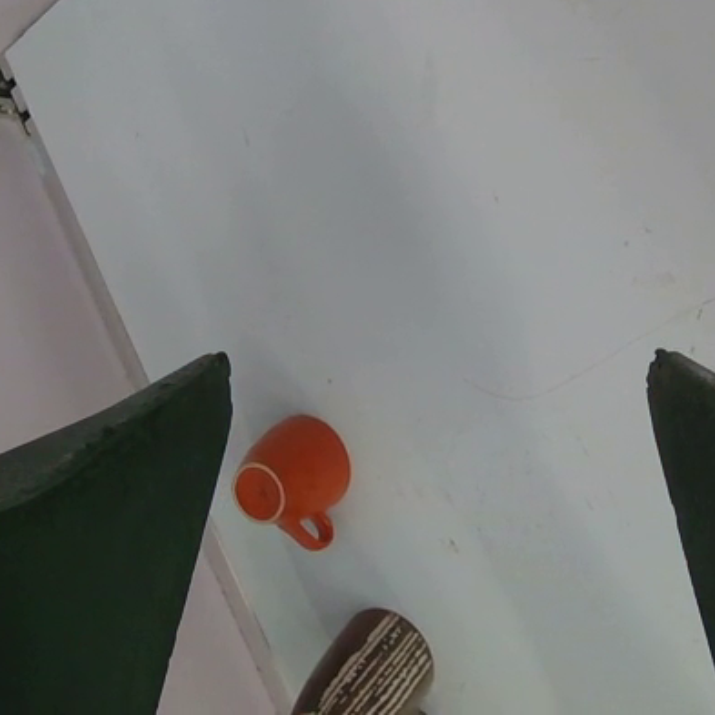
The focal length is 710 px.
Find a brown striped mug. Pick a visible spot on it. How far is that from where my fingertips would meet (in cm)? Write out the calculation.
Where the fingertips would meet: pixel (439, 368), depth ~ 14.9 cm
Brown striped mug: pixel (372, 666), depth ~ 41.4 cm
Ahead = object depth - fingertip depth = 41.4 - 14.9 = 26.5 cm
Right of the fingertips ~ -4.3 cm
Down from the fingertips ~ 20.7 cm
Total distance = sqrt(ahead**2 + right**2 + down**2) = sqrt(26.5**2 + (-4.3)**2 + 20.7**2) = 33.9 cm
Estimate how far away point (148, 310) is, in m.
0.511
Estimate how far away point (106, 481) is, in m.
0.095
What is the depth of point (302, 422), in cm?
46.0
